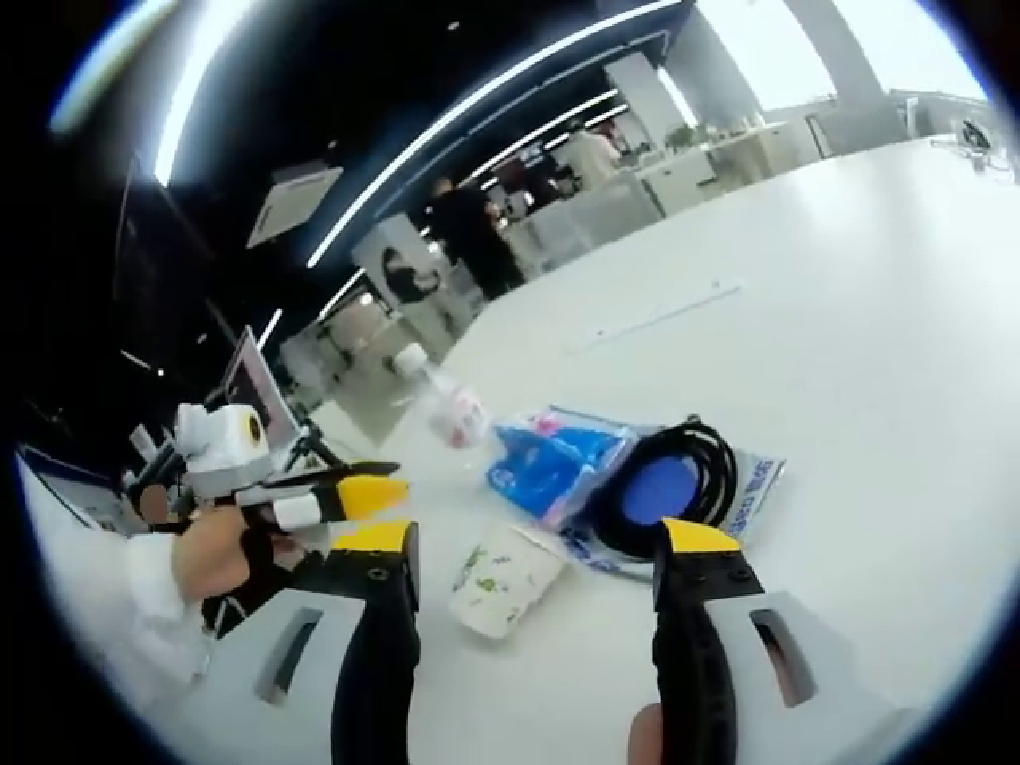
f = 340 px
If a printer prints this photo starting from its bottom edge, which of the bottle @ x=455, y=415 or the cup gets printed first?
The cup

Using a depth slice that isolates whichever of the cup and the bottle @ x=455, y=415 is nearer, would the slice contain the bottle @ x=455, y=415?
No

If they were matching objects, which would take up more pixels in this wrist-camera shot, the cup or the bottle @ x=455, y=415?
The cup

